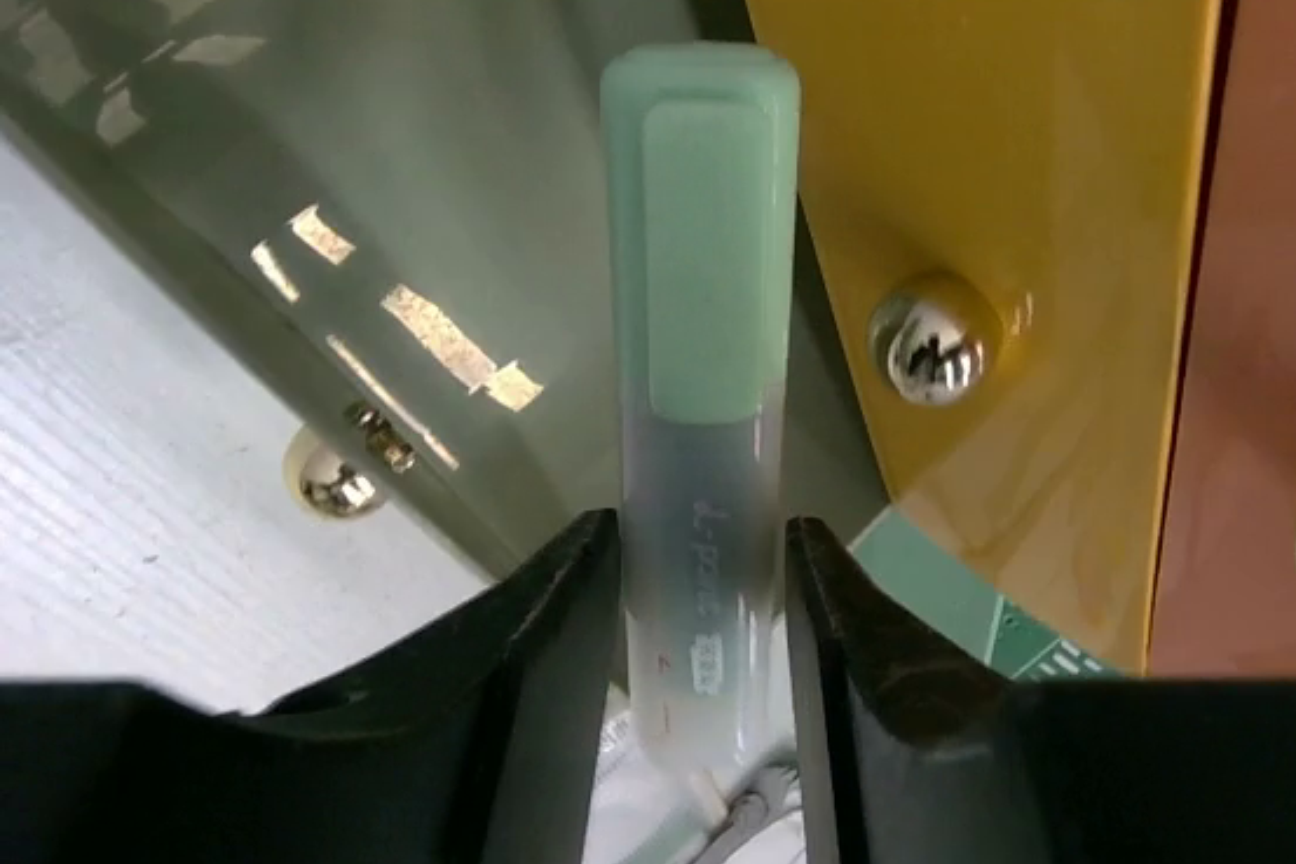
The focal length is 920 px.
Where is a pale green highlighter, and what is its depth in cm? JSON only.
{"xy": [697, 298], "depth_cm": 11.5}
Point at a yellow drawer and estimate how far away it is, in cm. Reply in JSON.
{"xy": [1008, 158], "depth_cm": 12.6}
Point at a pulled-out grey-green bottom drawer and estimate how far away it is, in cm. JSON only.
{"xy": [305, 134], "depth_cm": 19.7}
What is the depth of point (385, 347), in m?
0.230
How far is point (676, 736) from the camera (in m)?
0.159
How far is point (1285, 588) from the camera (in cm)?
14.6
